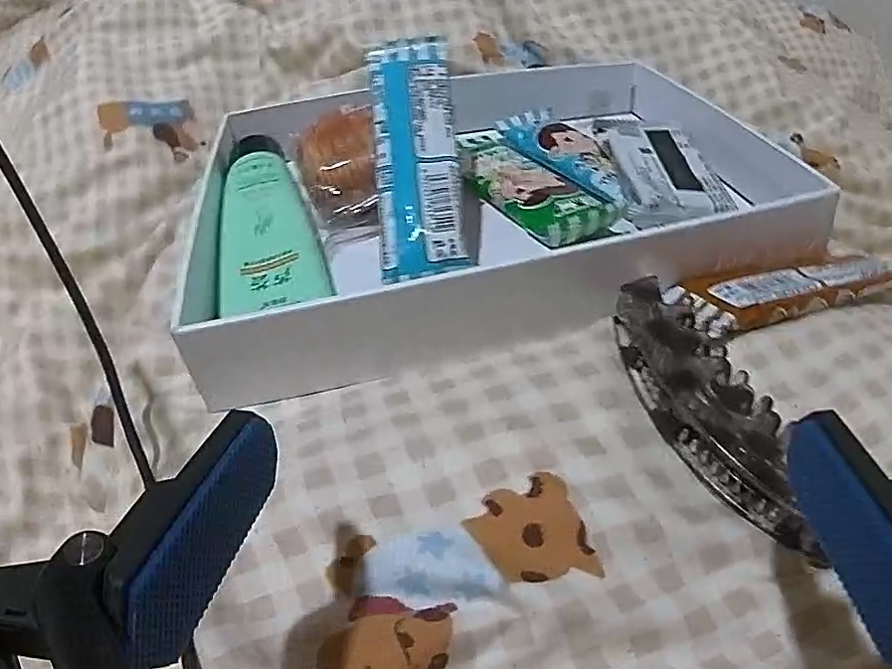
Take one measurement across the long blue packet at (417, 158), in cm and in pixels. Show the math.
Physical size ≈ 3.5 cm
Endpoints: (376, 164), (457, 154)
Size in the image = sqrt((457 - 376)^2 + (164 - 154)^2) = 82 px
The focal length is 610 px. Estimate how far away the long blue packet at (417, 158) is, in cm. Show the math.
Depth = focal length * physical size / size in the image = 610 * 3.5 / 82 = 26.0 cm
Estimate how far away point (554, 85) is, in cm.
37.3
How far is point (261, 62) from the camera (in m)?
0.397
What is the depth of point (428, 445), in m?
0.157
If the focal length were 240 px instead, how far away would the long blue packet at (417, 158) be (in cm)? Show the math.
Depth = focal length * physical size / size in the image = 240 * 3.5 / 82 = 10.2 cm
